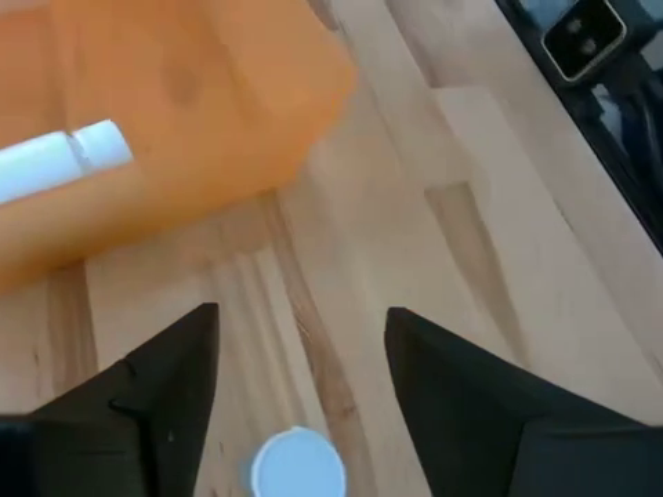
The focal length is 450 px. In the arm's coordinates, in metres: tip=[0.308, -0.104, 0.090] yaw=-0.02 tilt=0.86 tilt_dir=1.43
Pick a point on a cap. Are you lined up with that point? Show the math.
Cap: pixel (297, 463)
Spot straight below the gripper: (261, 402)
Error right in the image: about 0.005 m
Error up in the image: about -0.027 m
Image right, in the arm's axes = (cos(yaw), sin(yaw)) = (cos(-0.02), sin(-0.02)) = (1.000, -0.020)
Image up, in the arm's axes = (-sin(yaw), cos(yaw)) = (0.020, 1.000)
Move = error right * image right + error up * image up = 0.005 * (1.000, -0.020) + (-0.027) * (0.020, 1.000) = (0.004, -0.027) m
Target = tip + move = (0.308, -0.104) + (0.004, -0.027) = (0.312, -0.131) m
Length of the move = sqrt(0.004^2 + (-0.027)^2) = 0.027 m
Lined up (within 0.02 m)? 0.027 >= 0.02, so no
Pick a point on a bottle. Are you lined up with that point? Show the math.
Bottle: pixel (42, 163)
Spot straight below the gripper: (261, 402)
Error right in the image: about -0.095 m
Error up in the image: about 0.079 m
Image right, in the arm's axes = (cos(yaw), sin(yaw)) = (cos(-0.02), sin(-0.02)) = (1.000, -0.020)
Image up, in the arm's axes = (-sin(yaw), cos(yaw)) = (0.020, 1.000)
Move = error right * image right + error up * image up = -0.095 * (1.000, -0.020) + 0.079 * (0.020, 1.000) = (-0.093, 0.081) m
Target = tip + move = (0.308, -0.104) + (-0.093, 0.081) = (0.215, -0.023) m
Length of the move = sqrt((-0.093)^2 + 0.081^2) = 0.123 m
Lined up (within 0.02 m)? 0.123 >= 0.02, so no
